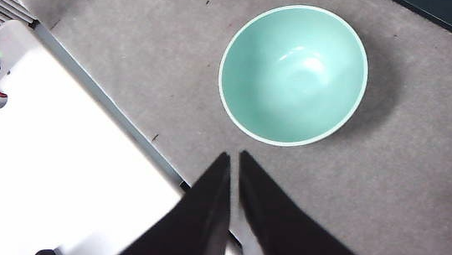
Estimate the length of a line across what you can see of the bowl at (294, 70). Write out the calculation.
Real size ≈ 11.7 cm
Edge pixels: (219, 75), (367, 75)
Size in the image = 367 − 219 = 148 px
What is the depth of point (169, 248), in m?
0.071
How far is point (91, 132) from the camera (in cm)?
41.3
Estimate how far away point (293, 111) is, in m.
0.344
